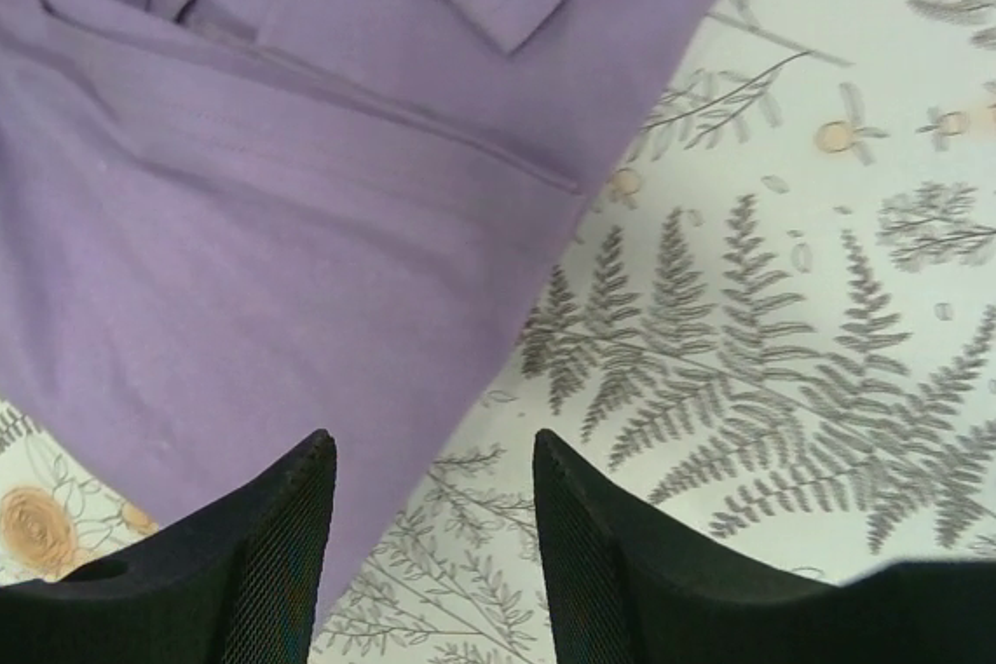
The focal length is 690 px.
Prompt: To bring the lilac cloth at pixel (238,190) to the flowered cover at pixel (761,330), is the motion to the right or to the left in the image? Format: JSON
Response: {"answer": "right"}

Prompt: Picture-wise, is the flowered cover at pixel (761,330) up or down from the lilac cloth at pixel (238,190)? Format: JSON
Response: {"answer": "down"}

